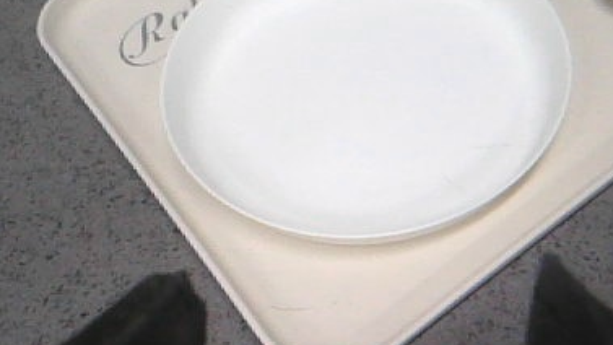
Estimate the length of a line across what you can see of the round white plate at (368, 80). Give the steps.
Physical size ≈ 18.2 cm
Opposite edges: (163, 86), (568, 86)
Size in the image = 568 - 163 = 405 px
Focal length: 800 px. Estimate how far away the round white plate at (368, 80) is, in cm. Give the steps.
Depth = focal length × physical size / size in the image = 800 × 18.2 / 405 = 36.0 cm
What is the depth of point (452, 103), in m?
0.365
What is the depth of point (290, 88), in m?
0.379
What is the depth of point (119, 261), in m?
0.334
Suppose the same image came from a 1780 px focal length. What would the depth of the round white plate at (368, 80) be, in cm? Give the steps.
Depth = focal length × physical size / size in the image = 1780 × 18.2 / 405 = 80.0 cm
